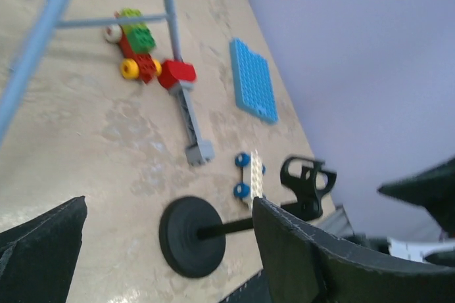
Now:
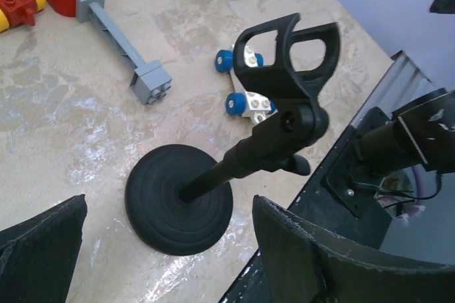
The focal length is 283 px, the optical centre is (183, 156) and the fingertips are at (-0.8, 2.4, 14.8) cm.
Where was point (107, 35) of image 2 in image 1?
[184, 111]
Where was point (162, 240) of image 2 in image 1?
[173, 259]
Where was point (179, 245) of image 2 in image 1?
[183, 267]
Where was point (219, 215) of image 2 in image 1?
[214, 257]
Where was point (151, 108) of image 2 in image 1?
[192, 168]
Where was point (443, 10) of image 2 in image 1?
[387, 192]
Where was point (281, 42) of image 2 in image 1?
[314, 170]
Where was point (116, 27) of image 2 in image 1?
[192, 109]
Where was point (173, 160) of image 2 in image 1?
[198, 208]
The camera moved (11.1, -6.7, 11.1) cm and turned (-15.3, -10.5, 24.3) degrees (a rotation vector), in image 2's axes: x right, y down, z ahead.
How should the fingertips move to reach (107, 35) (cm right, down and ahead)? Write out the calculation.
Match in image 1: (184, 111)
Lens distortion: small
With the camera's turn undone = (184, 111) rotated by (15.3, 10.5, -24.3) degrees = (200, 22)
Shift in x = 200 − 107 = 93 px
Pixels from centre = 200 − 183 = 17 px
Depth = (focal length × move right − pixels from centre × move ahead) / shift = (283 × 11.1 − 17 × 11.1) / 93 = (3141.3 − 188.7) / 93 = 2952.6 / 93 = 31.7 cm
Right of the camera ≈ -8.6 cm
Down from the camera ≈ -13.7 cm
Offset = (right, down, depth) − fingertips = (-8.6, -13.7, 31.7) − (-0.8, 2.4, 14.8) = (-7.8, -16.1, 16.9) cm
Between the fingers? no
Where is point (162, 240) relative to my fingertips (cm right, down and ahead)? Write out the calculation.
Match in image 1: (173, 259)
Lens distortion: small
With the camera's turn undone = (173, 259) rotated by (15.3, 10.5, -24.3) degrees = (250, 167)
Shift in x = 250 − 162 = 88 px
Pixels from centre = 250 − 183 = 67 px
Depth = (focal length × move right − pixels from centre × move ahead) / shift = (283 × 11.1 − 67 × 11.1) / 88 = (3141.3 − 743.7) / 88 = 2397.6 / 88 = 27.2 cm
Right of the camera = (x − centre x) × depth / focal length = (162 − 183) × 27.2 / 283 = -2.0 cm
Down from the camera = (y − centre y) × depth / focal length = (240 − 156) × 27.2 / 283 = 8.1 cm
Offset = (right, down, depth) − fingertips = (-2.0, 8.1, 27.2) − (-0.8, 2.4, 14.8) = (-1.2, 5.7, 12.4) cm
Between the fingers? no
